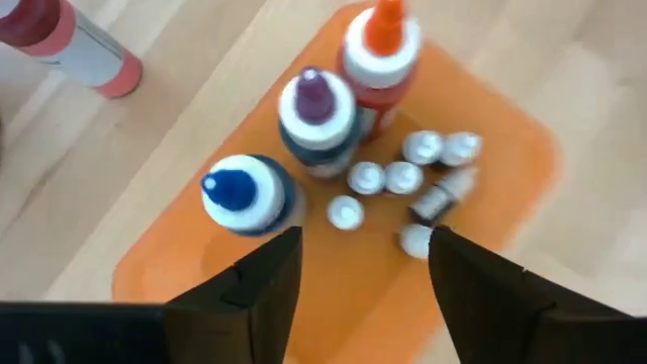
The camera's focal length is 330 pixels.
Tell me how much farther the gripper must advance to line up with the orange tray located at (x=505, y=161). Round it.
Something like 11 cm.
Does the orange tray located at (x=505, y=161) appear on the left or right relative to the tool tip?
Right, that's it.
